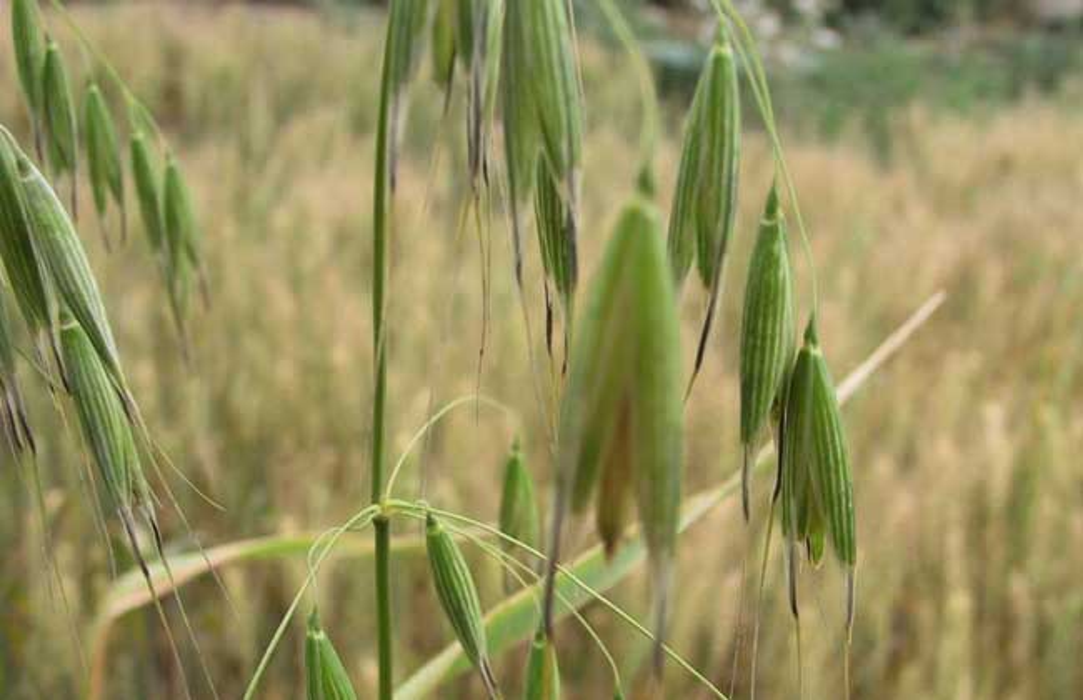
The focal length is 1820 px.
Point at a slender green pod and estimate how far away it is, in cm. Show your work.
Position in the image: (630, 387)
Edge pixels: (627, 207), (657, 637)
Size in the image = sqrt((657 - 627)^2 + (637 - 207)^2) = 431 px
True size ≈ 2.5 cm
Distance from the camera = focal length * true size / size in the image = 1820 * 2.5 / 431 = 10.6 cm
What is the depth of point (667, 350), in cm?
10.5
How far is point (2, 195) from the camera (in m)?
0.138
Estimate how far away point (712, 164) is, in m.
0.134
